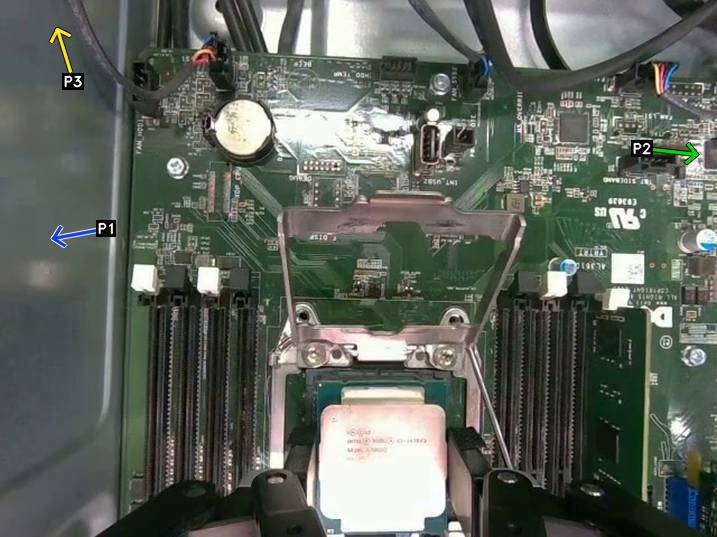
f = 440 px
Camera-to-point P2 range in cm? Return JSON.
{"answer_cm": 17.0}
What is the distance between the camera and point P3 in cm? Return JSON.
{"answer_cm": 11.7}
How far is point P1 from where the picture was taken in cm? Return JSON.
{"answer_cm": 11.9}
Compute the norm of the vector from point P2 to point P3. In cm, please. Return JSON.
{"answer_cm": 21.9}
